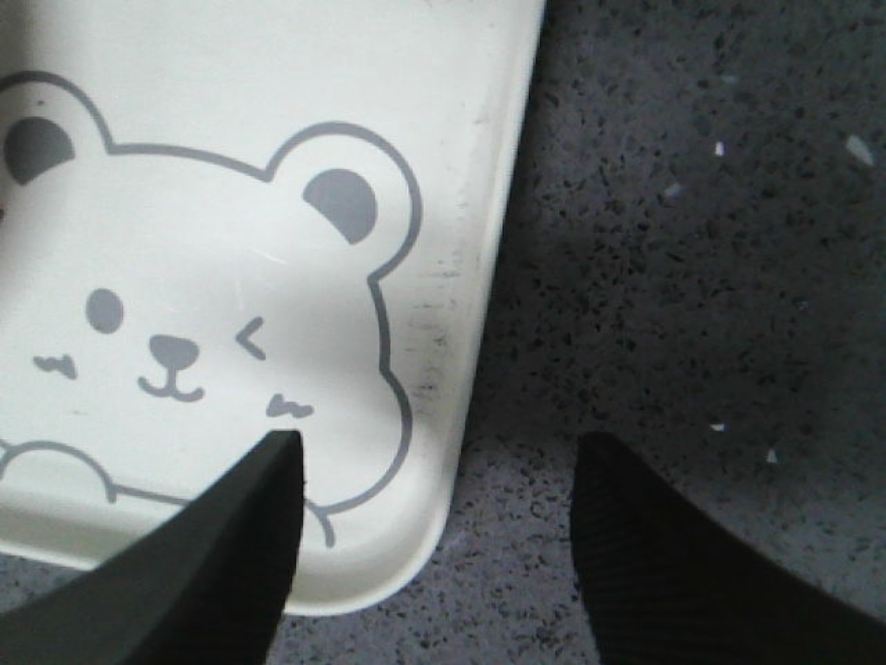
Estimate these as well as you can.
The TCP must translate sideways to align with the tray at [254, 197], by 4.2cm to the left.
The fingertips would draw even with the tray at [254, 197] after a forward move of 5.2cm.
In the gripper's camera frame, the direction toward the tray at [254, 197] is up.
